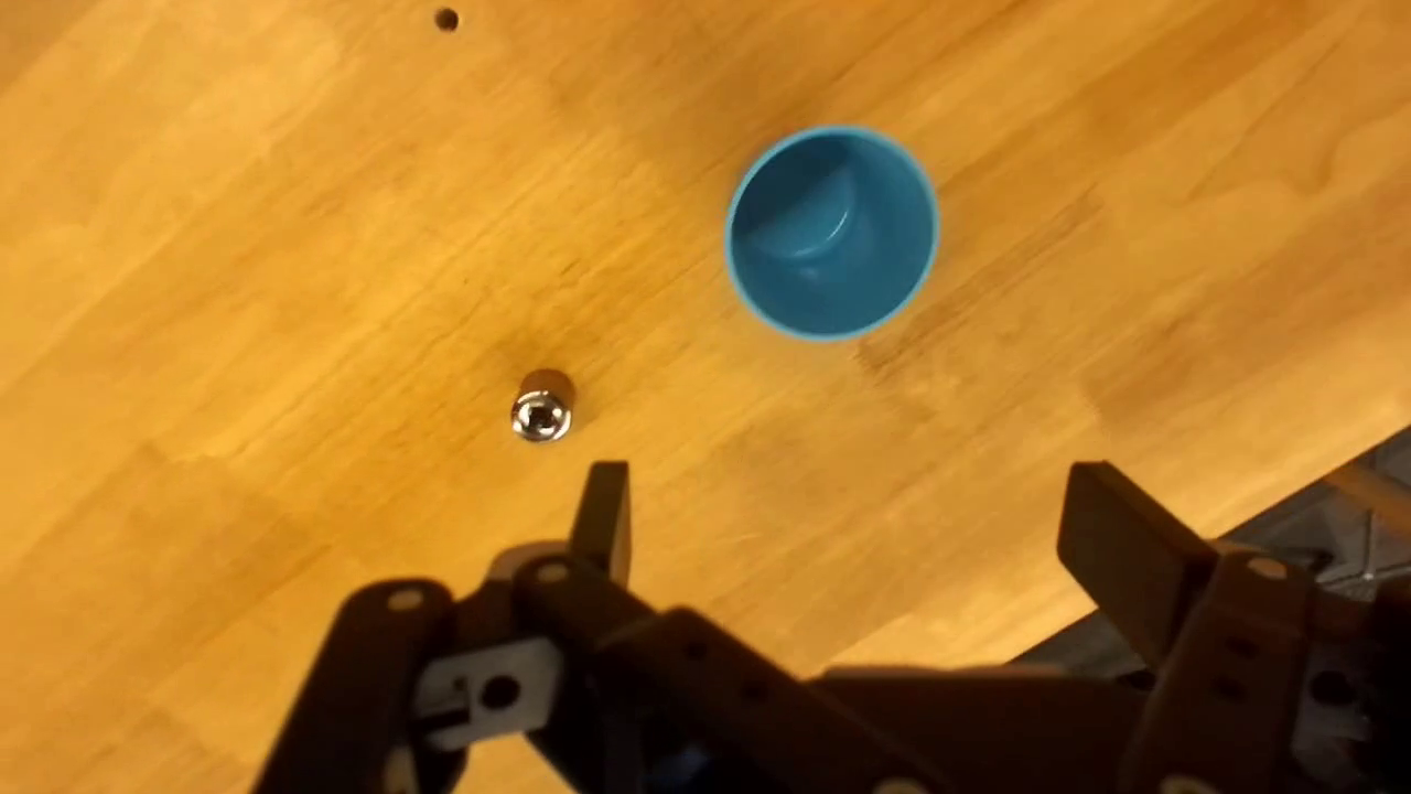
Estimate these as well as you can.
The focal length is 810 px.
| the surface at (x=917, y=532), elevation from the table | 0.0 centimeters |
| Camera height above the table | 36.6 centimeters |
